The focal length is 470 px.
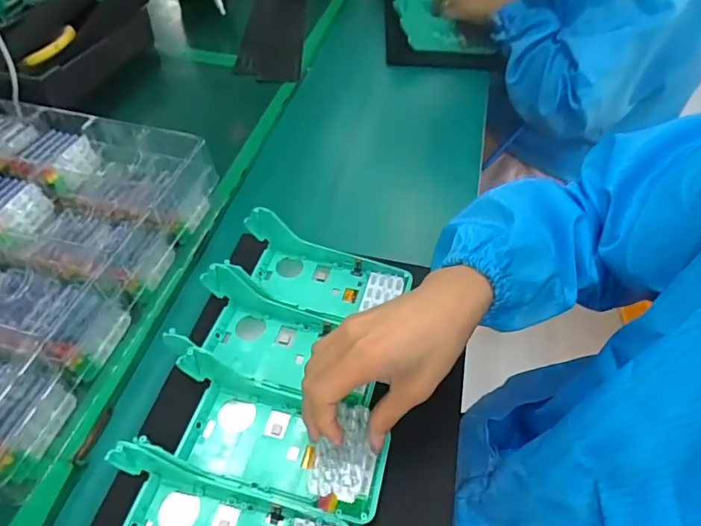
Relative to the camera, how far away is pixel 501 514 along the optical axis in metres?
0.402

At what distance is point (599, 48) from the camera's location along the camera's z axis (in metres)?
0.695

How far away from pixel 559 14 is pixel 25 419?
0.824 meters

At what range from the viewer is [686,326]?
0.265 meters

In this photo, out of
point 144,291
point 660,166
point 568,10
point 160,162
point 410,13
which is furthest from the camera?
point 410,13

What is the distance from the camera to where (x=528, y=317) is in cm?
37.4

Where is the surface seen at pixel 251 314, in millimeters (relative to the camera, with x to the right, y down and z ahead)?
(-92, 48, 443)

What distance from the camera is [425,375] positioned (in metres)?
0.322

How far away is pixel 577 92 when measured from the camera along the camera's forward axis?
681 mm

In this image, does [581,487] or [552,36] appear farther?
[552,36]

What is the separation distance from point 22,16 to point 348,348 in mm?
972

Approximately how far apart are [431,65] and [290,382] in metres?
0.611

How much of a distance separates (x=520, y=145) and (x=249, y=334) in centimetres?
72.8

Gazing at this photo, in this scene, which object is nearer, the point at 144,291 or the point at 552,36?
the point at 144,291

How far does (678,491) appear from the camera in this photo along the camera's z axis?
0.271 m

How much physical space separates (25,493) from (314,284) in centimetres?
27.7

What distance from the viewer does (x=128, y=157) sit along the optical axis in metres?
0.525

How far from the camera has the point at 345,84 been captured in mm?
801

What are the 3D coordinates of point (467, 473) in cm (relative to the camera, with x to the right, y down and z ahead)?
(11.6, 20.8, 46.9)

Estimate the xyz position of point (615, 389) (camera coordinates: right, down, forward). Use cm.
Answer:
(16.9, 8.1, 30.1)

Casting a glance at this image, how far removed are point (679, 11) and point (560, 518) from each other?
0.675 meters

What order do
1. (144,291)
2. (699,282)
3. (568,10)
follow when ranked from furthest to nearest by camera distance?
(568,10)
(144,291)
(699,282)

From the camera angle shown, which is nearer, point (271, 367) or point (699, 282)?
point (699, 282)
